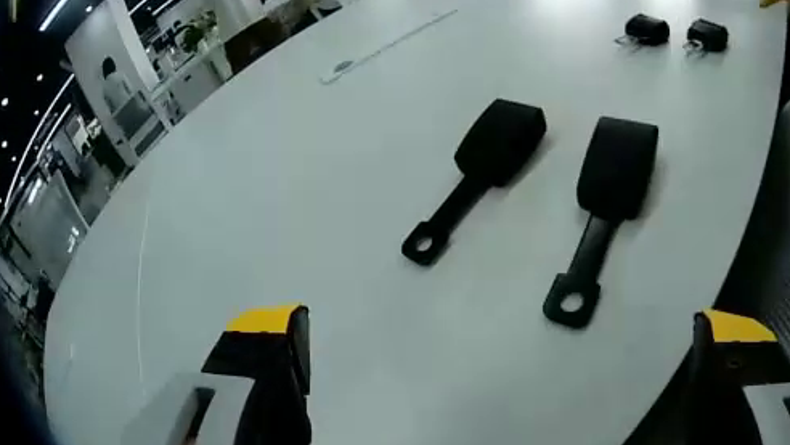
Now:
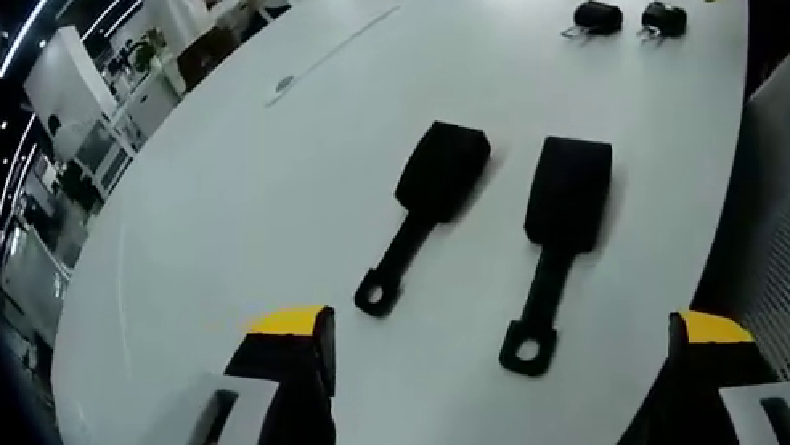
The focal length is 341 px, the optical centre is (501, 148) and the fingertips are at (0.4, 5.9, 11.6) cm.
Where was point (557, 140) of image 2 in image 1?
[610, 120]
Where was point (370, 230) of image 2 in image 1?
[418, 193]
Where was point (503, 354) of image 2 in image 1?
[547, 304]
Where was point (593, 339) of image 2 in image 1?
[633, 300]
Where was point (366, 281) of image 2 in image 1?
[417, 232]
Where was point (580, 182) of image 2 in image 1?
[629, 155]
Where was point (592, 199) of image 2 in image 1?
[640, 173]
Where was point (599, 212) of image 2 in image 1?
[645, 186]
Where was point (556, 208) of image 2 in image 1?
[606, 175]
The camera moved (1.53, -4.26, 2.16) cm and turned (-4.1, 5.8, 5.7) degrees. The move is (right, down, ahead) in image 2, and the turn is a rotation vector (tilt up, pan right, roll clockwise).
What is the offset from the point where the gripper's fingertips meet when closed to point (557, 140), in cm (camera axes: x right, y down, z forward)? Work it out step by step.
Same point in image 1: (610, 120)
Lens distortion: small
Corrected for the turn = (610, 120) rotated by (4.1, -5.8, -5.7) degrees = (569, 87)
Disparity in y = 87 − 140 = -53 px
Pixels from centre = 87 − 148 = -61 px
Depth = (focal length × move down − pixels from centre × move ahead) / disparity = (341 × (-4.26) − (-61) × 2.16) / (-53) = (-1452.66 − (-131.76)) / (-53) = -1320.9 / (-53) = 24.9 cm
Right of the camera = (x − centre x) × depth / focal length = (557 − 501) × 24.9 / 341 = 4.1 cm
Down from the camera = (y − centre y) × depth / focal length = (140 − 148) × 24.9 / 341 = -0.6 cm
Offset = (right, down, depth) − fingertips = (4.1, -0.6, 24.9) − (0.4, 5.9, 11.6) = (3.7, -6.5, 13.3) cm
Between the fingers? no
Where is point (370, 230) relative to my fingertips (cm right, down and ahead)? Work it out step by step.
Same point in image 1: (418, 193)
Lens distortion: too large to triangulate
Depth by eye ≈ 25.8 cm
Right of the camera ≈ -10.7 cm
Down from the camera ≈ 6.7 cm
Offset = (right, down, depth) − fingertips = (-10.7, 6.7, 25.8) − (0.4, 5.9, 11.6) = (-11.1, 0.8, 14.2) cm
Between the fingers? no
